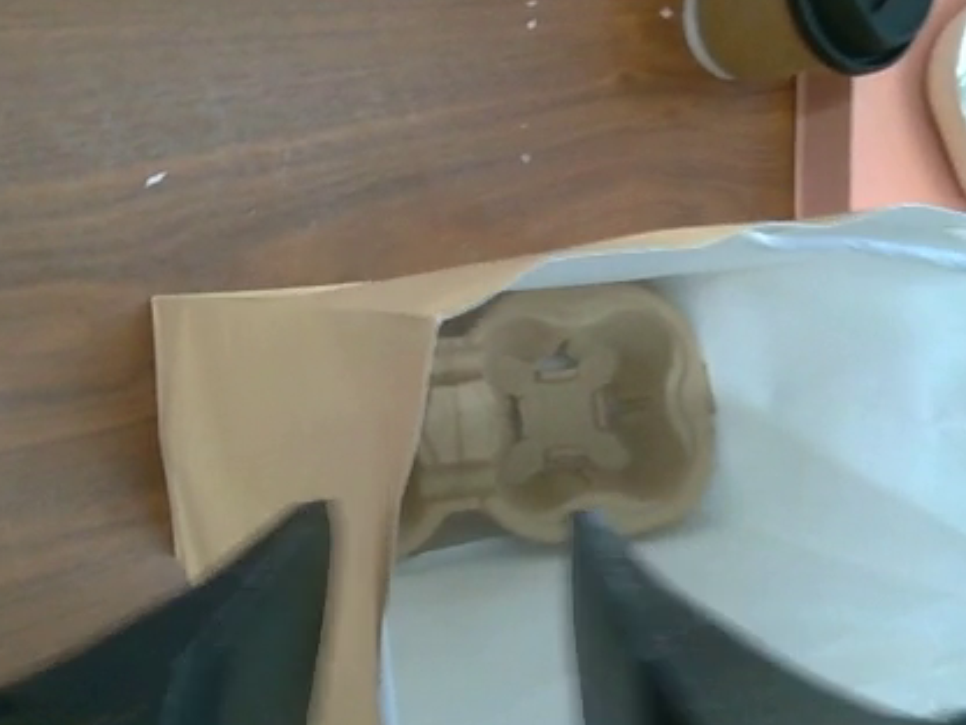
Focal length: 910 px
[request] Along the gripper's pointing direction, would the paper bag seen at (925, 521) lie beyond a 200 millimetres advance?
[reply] Nope.
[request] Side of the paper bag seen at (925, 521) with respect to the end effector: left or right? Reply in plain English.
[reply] Measured against the claw, the paper bag seen at (925, 521) lies right.
